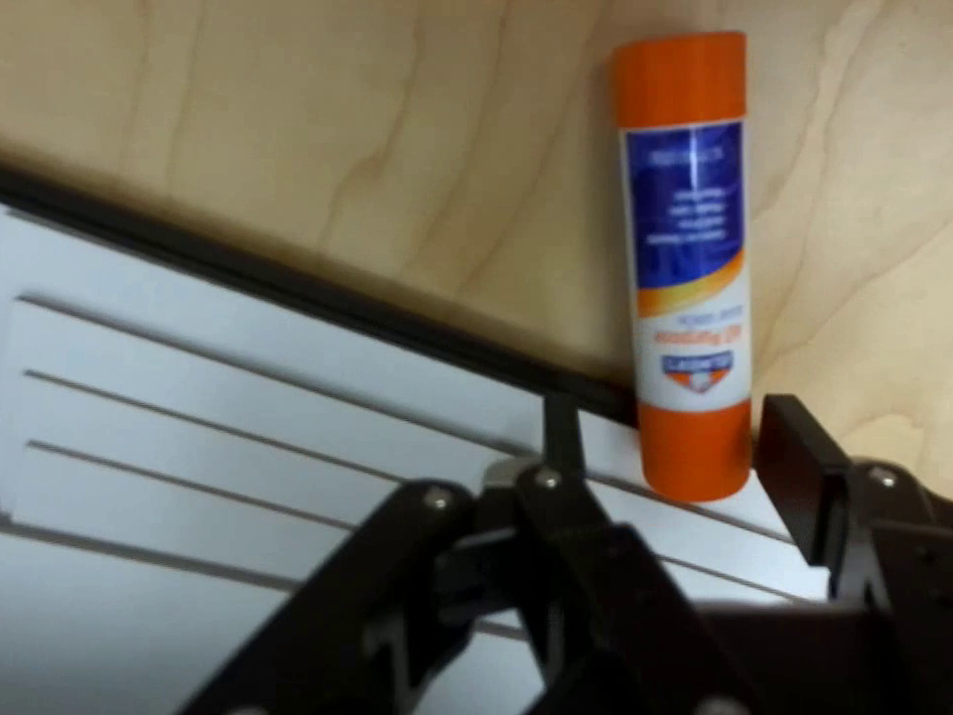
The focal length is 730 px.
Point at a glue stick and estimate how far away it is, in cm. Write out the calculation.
Pixel: (689, 262)
Edges: (631, 269), (744, 266)
Size in pixels = sqrt((744 - 631)^2 + (269 - 266)^2) = 113 px
Physical size ≈ 2.4 cm
Distance = focal length * physical size / size in pixels = 730 * 2.4 / 113 = 15.5 cm
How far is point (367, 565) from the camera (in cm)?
10.2
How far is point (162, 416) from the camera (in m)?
0.17
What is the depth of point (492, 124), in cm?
16.2
